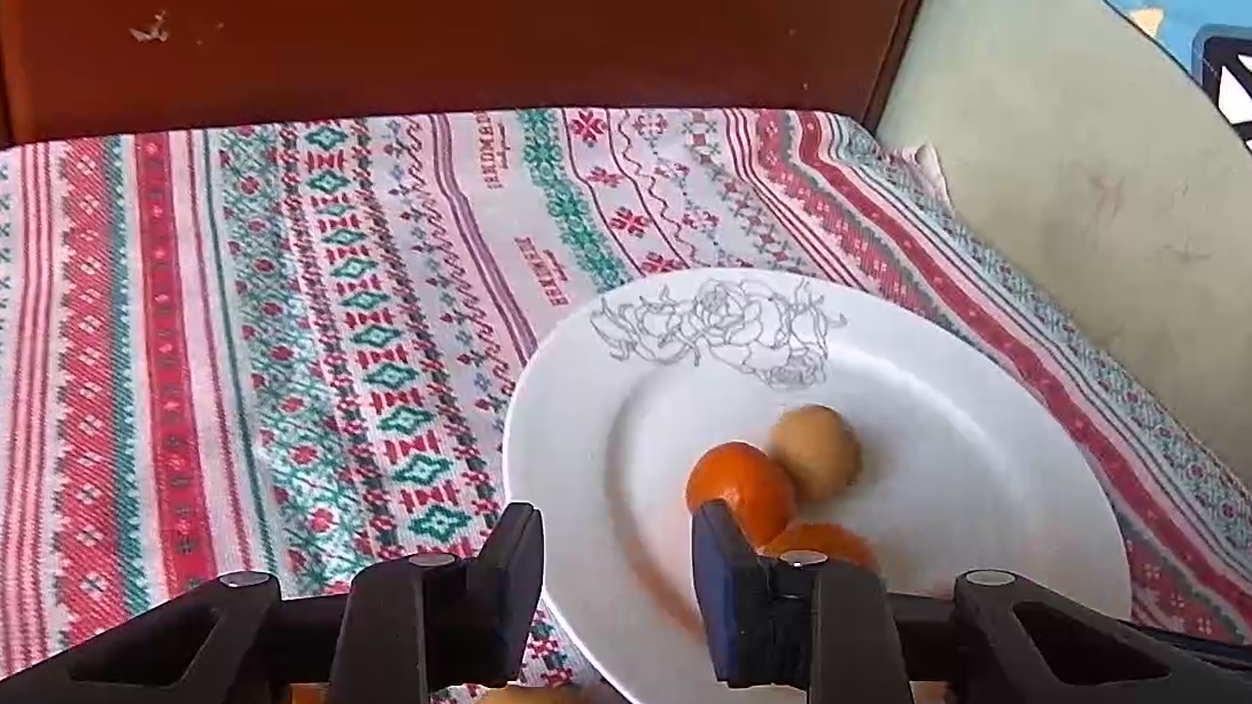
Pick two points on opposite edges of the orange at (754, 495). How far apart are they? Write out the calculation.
Real span ≈ 3.1 cm
Edges: (695, 464), (792, 515)
Apparent span = √((792 − 695)² + (515 − 464)²) = 110 px
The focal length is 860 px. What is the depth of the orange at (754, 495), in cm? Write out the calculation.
Distance from the camera = focal length × real span ÷ apparent span = 860 × 3.1 ÷ 110 = 24.2 cm
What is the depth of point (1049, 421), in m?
0.301
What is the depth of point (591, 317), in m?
0.294
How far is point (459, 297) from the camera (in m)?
0.304
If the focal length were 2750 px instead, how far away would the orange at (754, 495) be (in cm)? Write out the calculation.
Distance from the camera = focal length × real span ÷ apparent span = 2750 × 3.1 ÷ 110 = 77.5 cm
